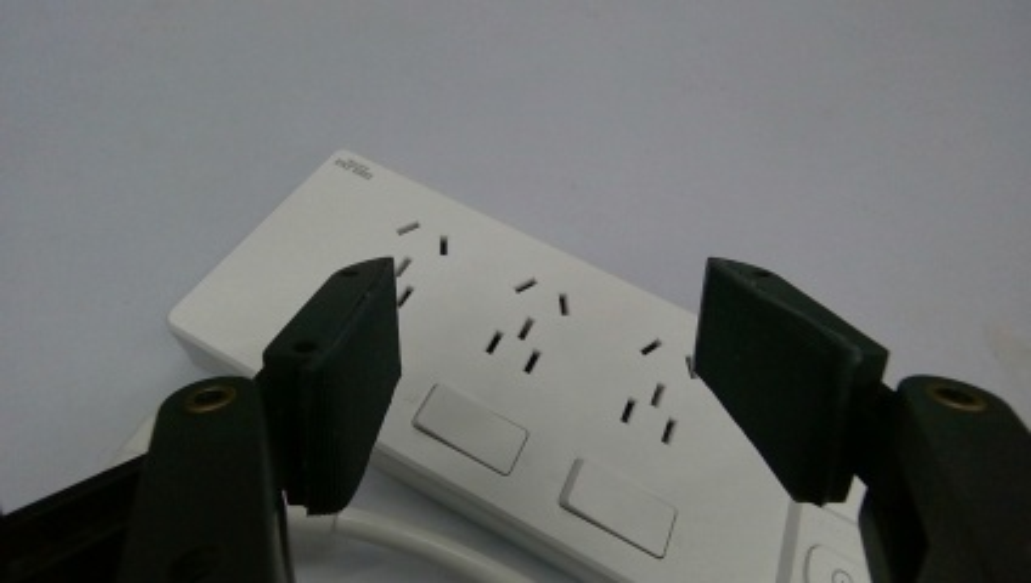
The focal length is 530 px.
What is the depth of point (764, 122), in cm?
27.0
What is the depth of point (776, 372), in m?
0.086
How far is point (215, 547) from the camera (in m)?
0.050
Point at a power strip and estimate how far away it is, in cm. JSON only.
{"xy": [555, 426], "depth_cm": 14.6}
